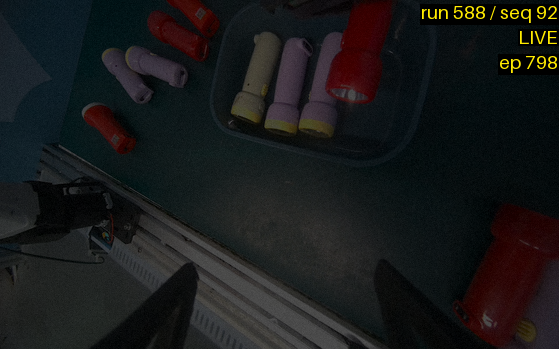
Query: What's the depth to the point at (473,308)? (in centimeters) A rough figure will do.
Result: About 19 centimetres
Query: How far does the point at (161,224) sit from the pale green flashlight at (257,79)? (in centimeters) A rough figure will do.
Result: About 30 centimetres
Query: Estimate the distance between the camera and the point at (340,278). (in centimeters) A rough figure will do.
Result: About 26 centimetres
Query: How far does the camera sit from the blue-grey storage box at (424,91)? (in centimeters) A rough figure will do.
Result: About 18 centimetres
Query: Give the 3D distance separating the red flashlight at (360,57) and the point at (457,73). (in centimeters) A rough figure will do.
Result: About 15 centimetres
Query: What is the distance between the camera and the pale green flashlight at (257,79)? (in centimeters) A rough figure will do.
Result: About 28 centimetres
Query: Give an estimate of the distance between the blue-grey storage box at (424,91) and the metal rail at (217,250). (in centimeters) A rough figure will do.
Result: About 34 centimetres
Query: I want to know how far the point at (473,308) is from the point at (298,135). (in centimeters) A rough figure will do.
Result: About 25 centimetres
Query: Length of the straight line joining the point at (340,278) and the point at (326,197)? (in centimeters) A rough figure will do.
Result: About 10 centimetres
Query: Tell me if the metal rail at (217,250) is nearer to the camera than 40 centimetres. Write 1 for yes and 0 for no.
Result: 1
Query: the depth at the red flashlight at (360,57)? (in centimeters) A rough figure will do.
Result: About 17 centimetres
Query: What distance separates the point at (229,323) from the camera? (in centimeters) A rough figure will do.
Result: About 31 centimetres
